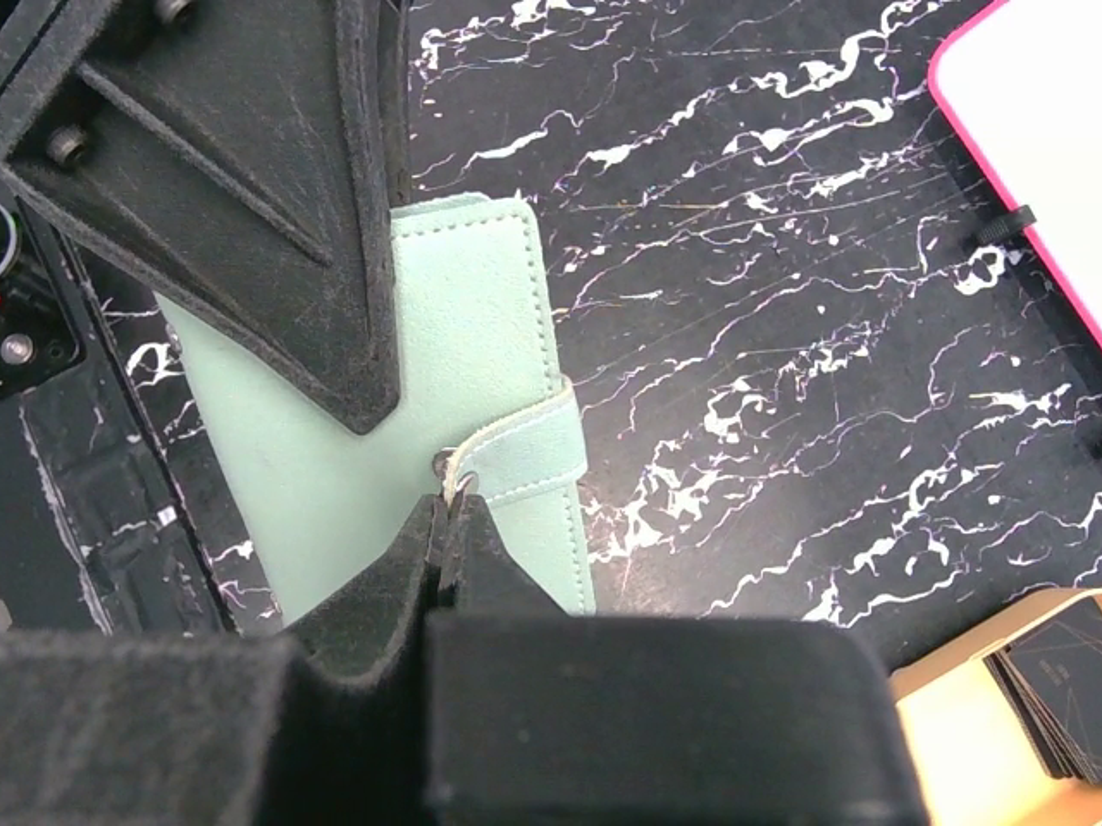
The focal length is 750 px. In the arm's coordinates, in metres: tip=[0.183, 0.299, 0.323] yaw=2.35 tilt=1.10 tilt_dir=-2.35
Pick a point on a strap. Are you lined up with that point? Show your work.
Strap: pixel (526, 455)
Going straight down, the gripper lands at: (485, 563)
Error right in the picture ≈ 0.016 m
Error up in the picture ≈ 0.012 m
Picture right, in the arm's axes = (cos(yaw), sin(yaw)) = (cos(2.35), sin(2.35)) = (-0.703, 0.711)
Picture up, in the arm's axes = (-sin(yaw), cos(yaw)) = (-0.711, -0.703)
Move = error right · picture right + error up · picture up = 0.016 · (-0.703, 0.711) + 0.012 · (-0.711, -0.703) = (-0.020, 0.003) m
New position = tip + move = (0.183, 0.299) + (-0.020, 0.003) = (0.163, 0.302) m
Distance to move = √((-0.020)² + 0.003²) = 0.02022 m
Lined up (within 0.02 m)? 0.02022 ≥ 0.02, so no
